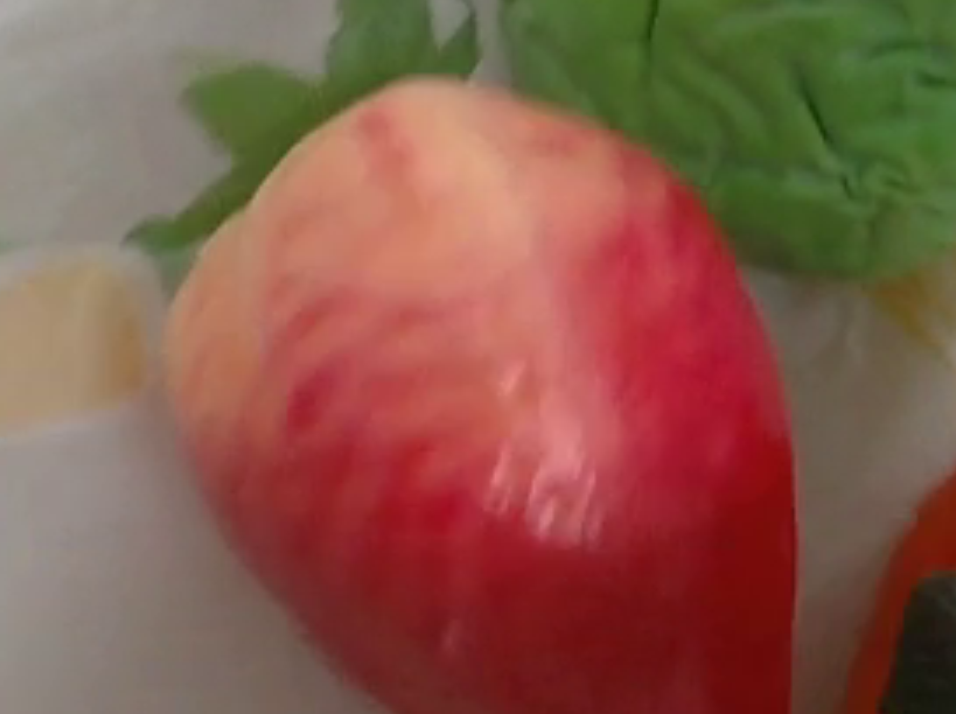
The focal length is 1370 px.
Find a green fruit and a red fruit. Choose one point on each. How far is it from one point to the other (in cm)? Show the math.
Green fruit: pixel (800, 1), depth ≈ 12.5 cm
Red fruit: pixel (474, 379), depth ≈ 10.7 cm
Difference in the image plane ≈ 4.5 cm
Depth difference = 12.5 - 10.7 = 1.8 cm
Straight-line distance = √(difference in the image plane² + depth difference²) = √(4.5² + 1.8²) = 4.8 cm
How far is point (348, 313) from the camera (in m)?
0.113
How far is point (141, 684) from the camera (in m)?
0.142
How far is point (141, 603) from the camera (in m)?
0.146
